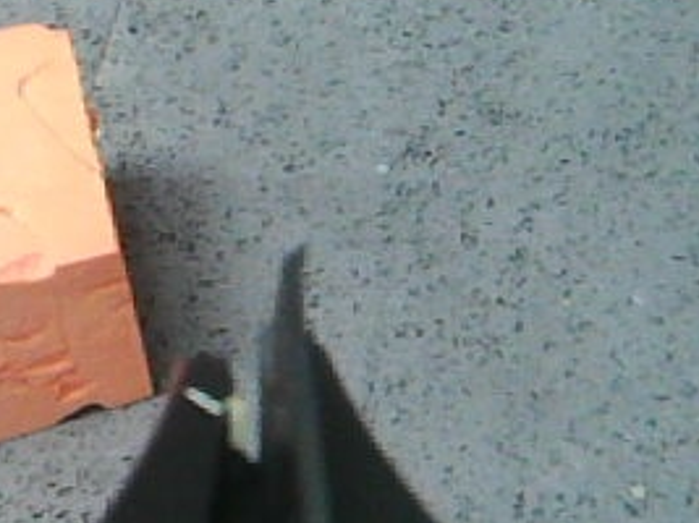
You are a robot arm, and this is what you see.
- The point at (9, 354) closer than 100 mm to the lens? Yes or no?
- No
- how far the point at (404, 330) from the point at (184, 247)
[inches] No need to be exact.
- Approx. 2 in
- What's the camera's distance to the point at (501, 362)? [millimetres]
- Approx. 284 mm
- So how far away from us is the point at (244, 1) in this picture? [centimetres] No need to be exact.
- Approx. 34 cm
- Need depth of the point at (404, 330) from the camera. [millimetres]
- Approx. 288 mm
